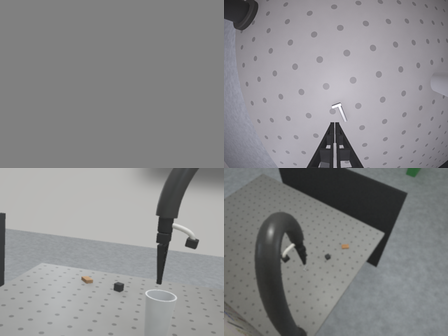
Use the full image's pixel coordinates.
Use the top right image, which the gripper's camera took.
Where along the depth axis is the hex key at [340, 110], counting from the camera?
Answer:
roughly 185 millimetres
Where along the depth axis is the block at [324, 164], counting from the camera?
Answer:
roughly 187 millimetres
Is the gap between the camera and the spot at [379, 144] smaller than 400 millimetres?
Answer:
yes
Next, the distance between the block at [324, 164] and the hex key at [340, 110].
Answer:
roughly 134 millimetres
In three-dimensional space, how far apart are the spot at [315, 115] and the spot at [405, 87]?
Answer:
roughly 186 millimetres
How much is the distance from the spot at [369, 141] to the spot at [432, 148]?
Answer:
roughly 268 millimetres
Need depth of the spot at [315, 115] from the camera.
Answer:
roughly 195 millimetres
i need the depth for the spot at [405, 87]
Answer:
roughly 180 millimetres
